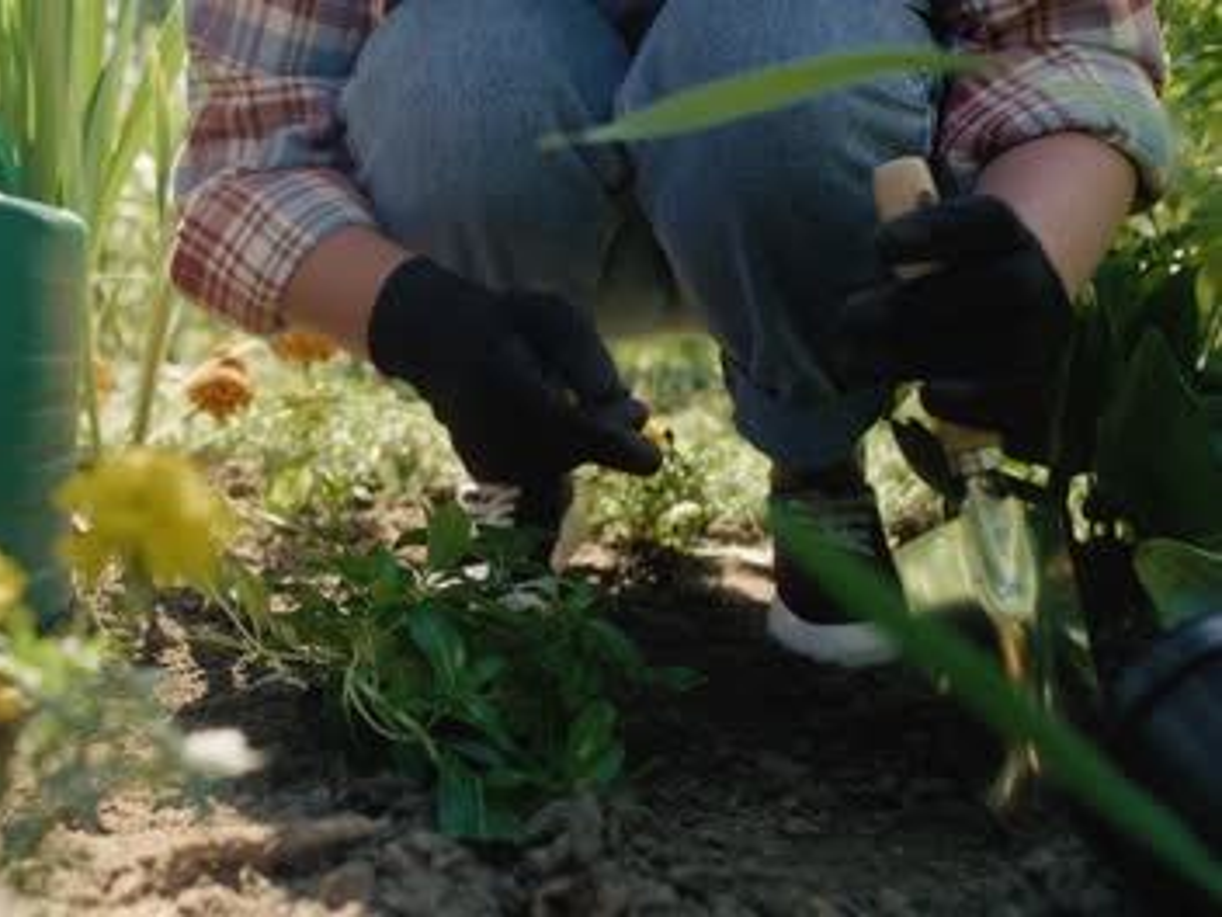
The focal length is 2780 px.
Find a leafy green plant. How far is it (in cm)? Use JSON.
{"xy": [459, 665], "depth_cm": 149.2}
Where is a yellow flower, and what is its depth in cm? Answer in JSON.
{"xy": [147, 519], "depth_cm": 113.7}
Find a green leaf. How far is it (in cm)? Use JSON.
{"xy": [765, 92], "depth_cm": 112.3}
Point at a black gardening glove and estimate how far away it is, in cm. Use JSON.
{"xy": [508, 376], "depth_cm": 155.9}
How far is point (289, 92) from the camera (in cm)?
188.6
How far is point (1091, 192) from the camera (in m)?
1.64
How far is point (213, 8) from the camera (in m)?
1.90
